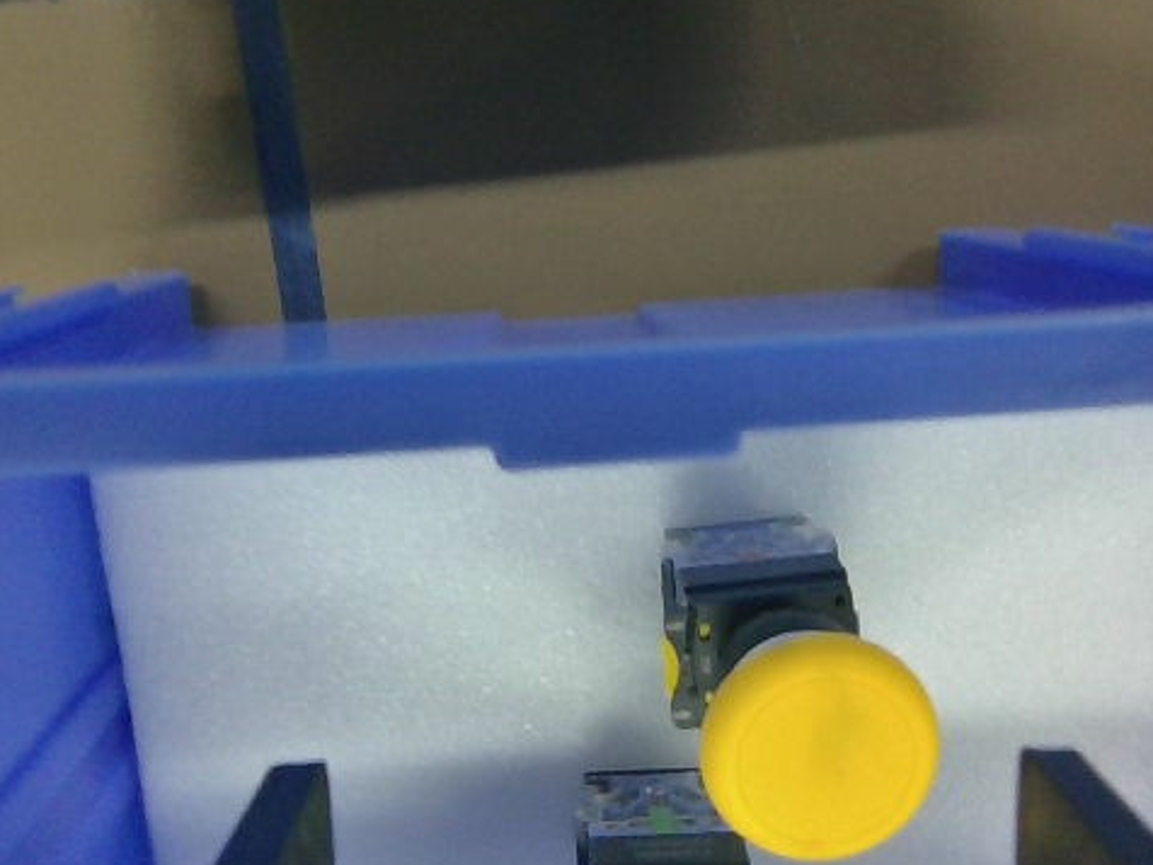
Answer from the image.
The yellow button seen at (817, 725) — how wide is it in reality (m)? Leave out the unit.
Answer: 0.039
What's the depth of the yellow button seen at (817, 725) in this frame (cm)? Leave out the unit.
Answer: 18.6
